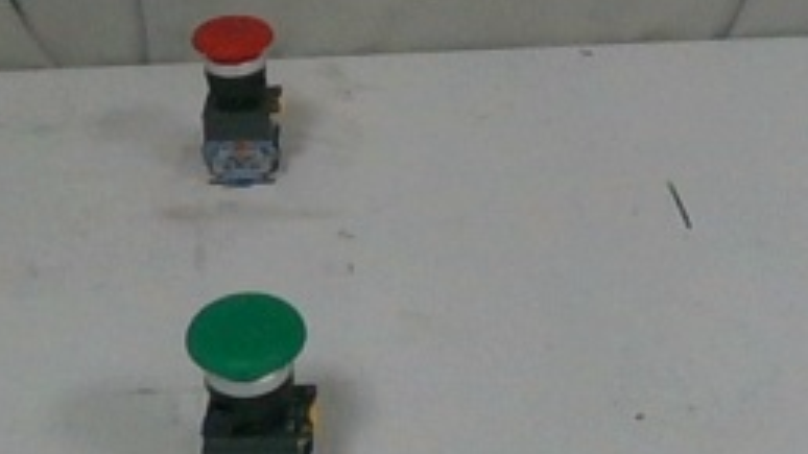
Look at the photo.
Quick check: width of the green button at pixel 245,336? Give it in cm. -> ~3.6 cm
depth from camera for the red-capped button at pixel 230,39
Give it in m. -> ~0.577 m
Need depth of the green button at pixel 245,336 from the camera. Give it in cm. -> ~39.3 cm
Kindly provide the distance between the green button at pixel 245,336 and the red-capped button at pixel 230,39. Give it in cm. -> ~21.4 cm
